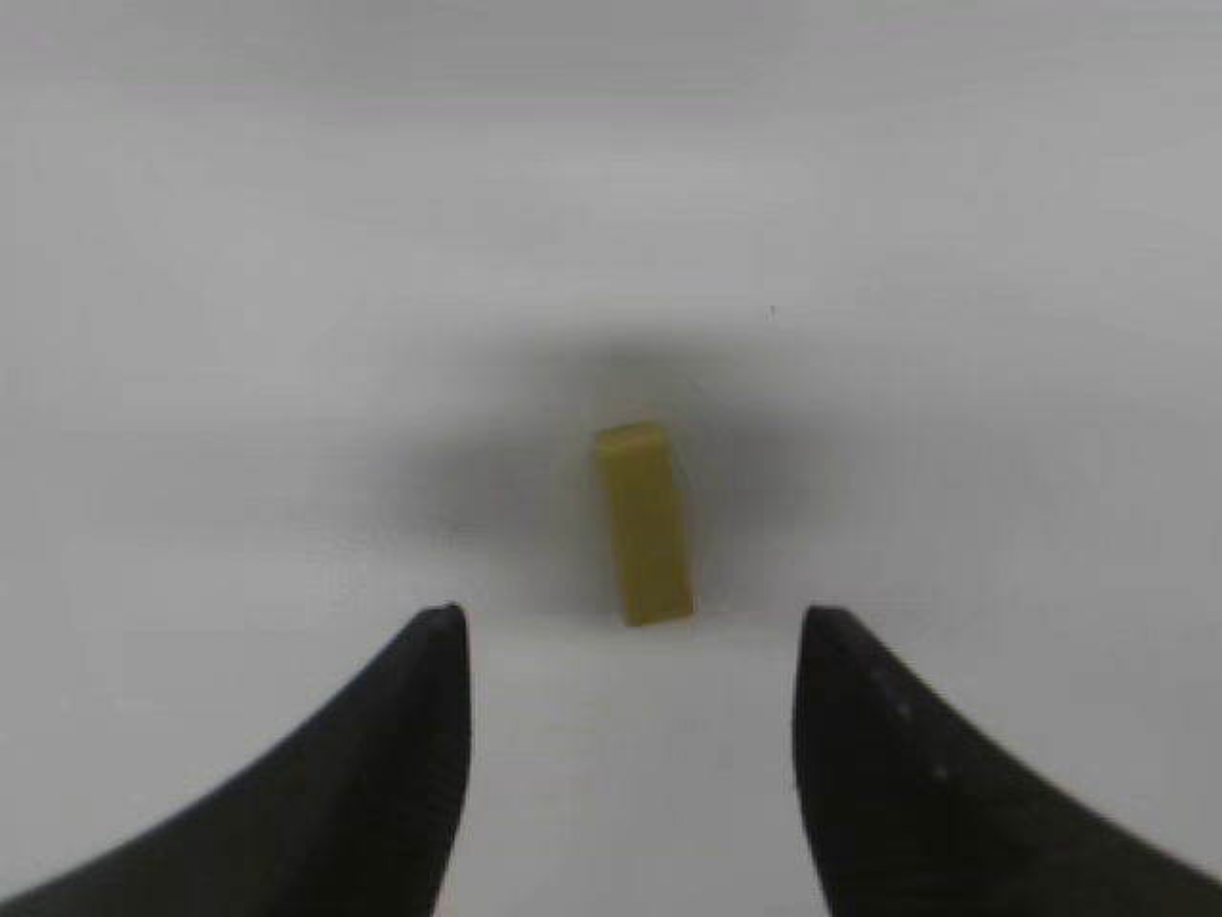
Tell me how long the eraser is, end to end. 3.5 cm
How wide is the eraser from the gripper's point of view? 1.4 cm
